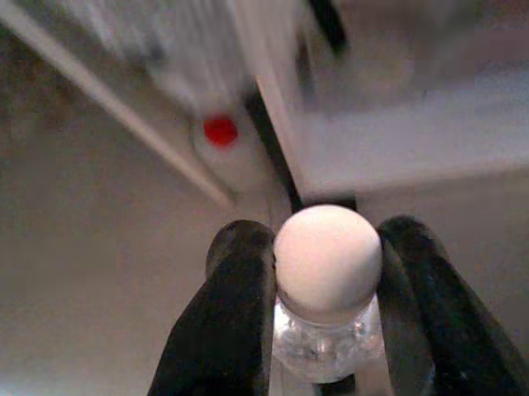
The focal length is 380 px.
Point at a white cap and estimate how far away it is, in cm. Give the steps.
Position in the image: (327, 247)
Edges: (327, 205), (327, 323)
Apparent size = 323 - 205 = 118 px
Real size ≈ 2.8 cm
Distance from the camera = focal length · real size / apparent size = 380 · 2.8 / 118 = 9.0 cm
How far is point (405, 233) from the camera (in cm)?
8.3
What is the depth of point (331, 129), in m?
0.62
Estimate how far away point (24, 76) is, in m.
0.86
